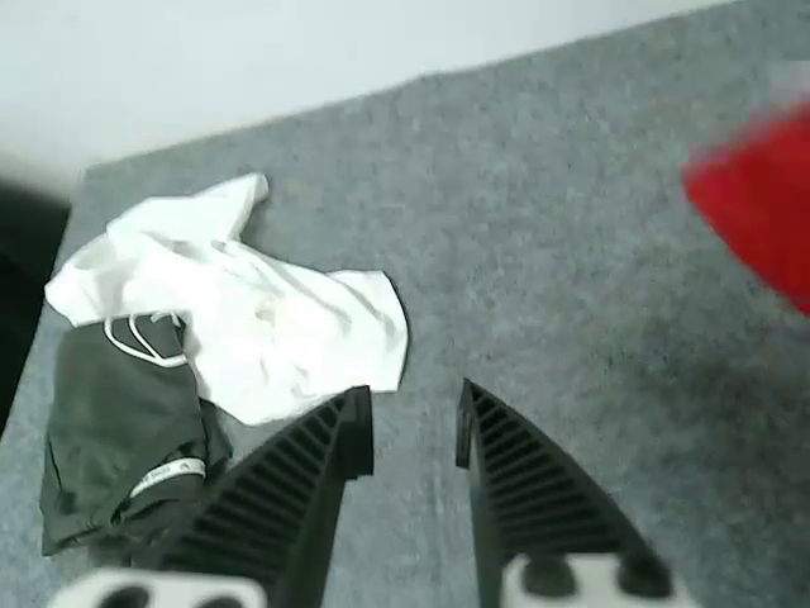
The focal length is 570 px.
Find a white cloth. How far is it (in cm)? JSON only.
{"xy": [282, 335], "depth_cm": 41.1}
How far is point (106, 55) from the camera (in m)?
0.49
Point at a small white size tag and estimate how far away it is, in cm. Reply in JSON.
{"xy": [184, 465], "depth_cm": 38.4}
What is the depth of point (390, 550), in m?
0.34
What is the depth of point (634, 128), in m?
0.42
